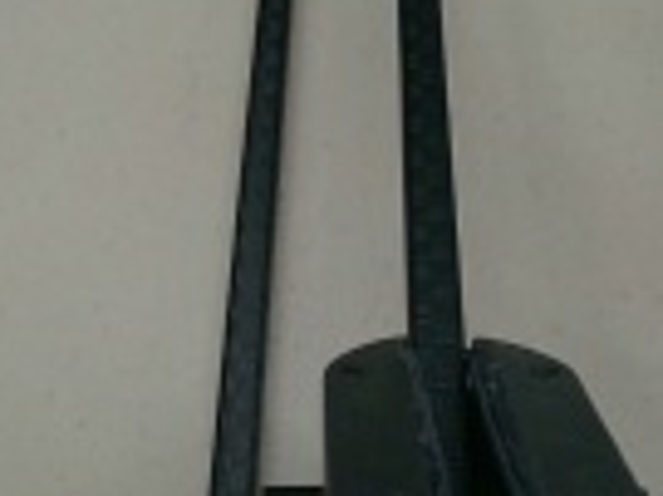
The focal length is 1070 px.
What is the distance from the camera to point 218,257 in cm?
14.5

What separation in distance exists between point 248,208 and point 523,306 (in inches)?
1.56

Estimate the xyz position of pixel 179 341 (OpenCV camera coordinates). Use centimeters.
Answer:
(-2.0, 1.2, 13.9)

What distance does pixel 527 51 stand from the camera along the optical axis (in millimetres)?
159

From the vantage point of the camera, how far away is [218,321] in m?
0.140

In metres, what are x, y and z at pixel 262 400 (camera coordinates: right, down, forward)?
(-0.009, 0.019, 0.135)

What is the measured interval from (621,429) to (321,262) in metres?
0.045

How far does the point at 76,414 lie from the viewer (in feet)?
0.443

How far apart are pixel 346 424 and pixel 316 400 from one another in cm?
4.5

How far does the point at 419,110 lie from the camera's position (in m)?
0.150

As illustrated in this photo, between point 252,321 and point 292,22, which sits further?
point 292,22

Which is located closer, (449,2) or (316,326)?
(316,326)

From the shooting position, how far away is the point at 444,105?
0.150m

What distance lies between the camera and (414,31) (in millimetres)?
159

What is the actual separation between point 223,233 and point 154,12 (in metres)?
0.040

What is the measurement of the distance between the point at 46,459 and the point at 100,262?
1.11 inches

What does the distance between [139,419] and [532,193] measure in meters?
0.061

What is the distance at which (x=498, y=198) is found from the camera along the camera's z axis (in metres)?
0.147

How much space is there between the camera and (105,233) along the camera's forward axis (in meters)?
0.148

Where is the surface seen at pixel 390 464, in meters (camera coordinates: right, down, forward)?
(0.005, 0.017, 0.082)
